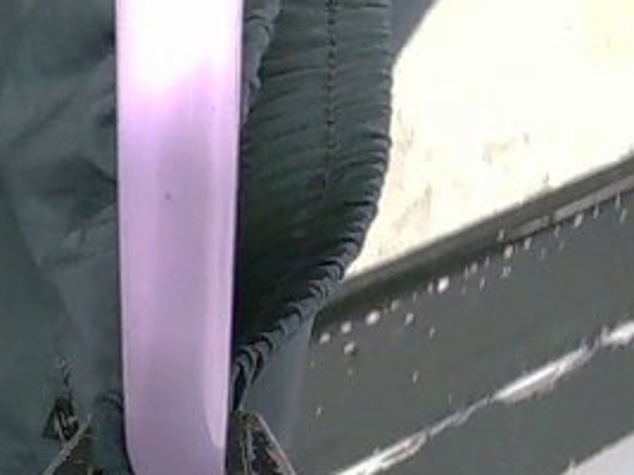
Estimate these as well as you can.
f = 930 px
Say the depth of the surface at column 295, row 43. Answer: Around 164 mm.
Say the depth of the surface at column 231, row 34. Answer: Around 101 mm.
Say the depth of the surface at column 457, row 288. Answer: Around 441 mm.
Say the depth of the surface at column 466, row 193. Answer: Around 444 mm.
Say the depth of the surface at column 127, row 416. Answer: Around 111 mm.
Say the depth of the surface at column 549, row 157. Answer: Around 462 mm.
